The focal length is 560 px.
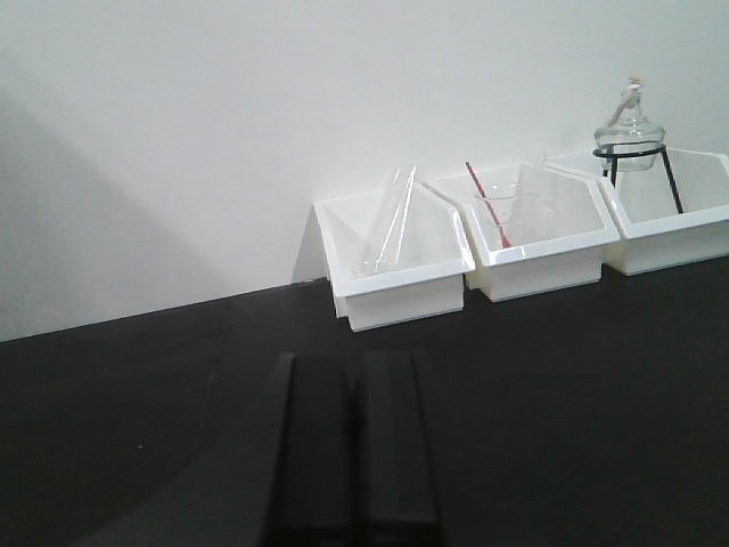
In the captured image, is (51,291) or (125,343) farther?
(51,291)

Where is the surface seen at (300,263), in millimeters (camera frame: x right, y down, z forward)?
(-74, 22, 794)

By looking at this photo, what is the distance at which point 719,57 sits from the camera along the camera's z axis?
0.80 metres

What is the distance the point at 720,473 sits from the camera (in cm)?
34.8

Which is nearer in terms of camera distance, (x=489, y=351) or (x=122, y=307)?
(x=489, y=351)

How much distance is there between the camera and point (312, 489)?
78mm

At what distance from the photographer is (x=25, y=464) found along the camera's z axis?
483 mm

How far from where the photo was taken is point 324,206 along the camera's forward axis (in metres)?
0.76

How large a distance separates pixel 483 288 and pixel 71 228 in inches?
21.10

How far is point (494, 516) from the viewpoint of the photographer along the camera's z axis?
2.76 inches

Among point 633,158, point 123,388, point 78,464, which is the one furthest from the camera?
point 633,158

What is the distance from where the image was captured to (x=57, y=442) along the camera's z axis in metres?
0.51

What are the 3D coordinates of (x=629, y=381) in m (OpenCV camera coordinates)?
(0.220, 0.106, 0.450)

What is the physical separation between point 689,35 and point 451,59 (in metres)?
0.33

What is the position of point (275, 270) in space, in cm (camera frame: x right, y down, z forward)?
(-10.9, 3.2, 79.5)

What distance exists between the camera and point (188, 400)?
1.765ft

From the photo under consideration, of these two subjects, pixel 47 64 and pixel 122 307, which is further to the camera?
pixel 122 307

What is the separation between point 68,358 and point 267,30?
0.47 meters

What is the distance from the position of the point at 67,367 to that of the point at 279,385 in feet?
2.14

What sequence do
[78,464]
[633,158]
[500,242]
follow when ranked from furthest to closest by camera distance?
[500,242], [633,158], [78,464]

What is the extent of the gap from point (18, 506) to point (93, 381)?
0.629 feet

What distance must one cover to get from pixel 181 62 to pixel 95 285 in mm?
322

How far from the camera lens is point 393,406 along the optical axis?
3.68 inches
